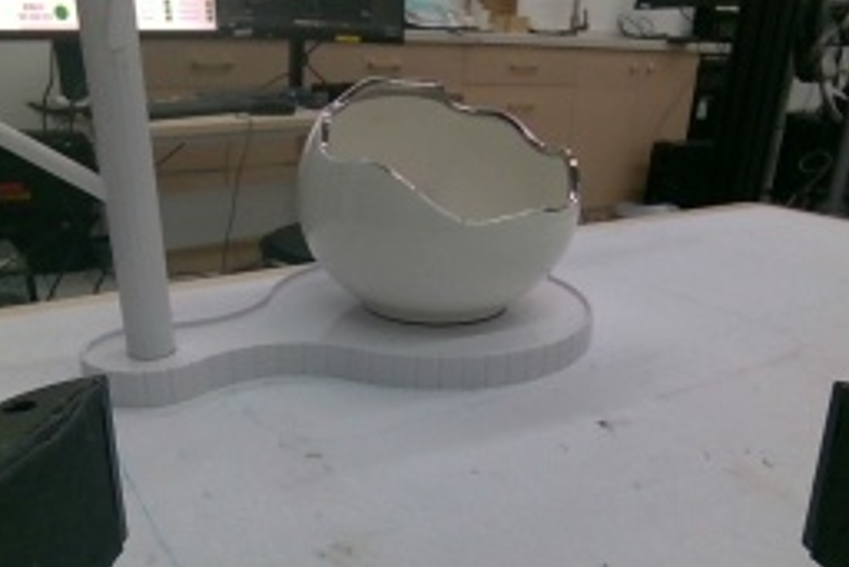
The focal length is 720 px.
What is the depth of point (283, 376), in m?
0.317
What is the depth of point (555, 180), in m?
0.357
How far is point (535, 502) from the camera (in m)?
0.232
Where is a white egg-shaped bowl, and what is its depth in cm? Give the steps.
Pixel: (429, 240)
Edges: (307, 146), (550, 267)
Size in pixels = sqrt((550 - 307)^2 + (267 - 146)^2) = 271 px
Real size ≈ 12.3 cm
Distance from the camera = focal length * real size / size in pixels = 720 * 12.3 / 271 = 32.7 cm
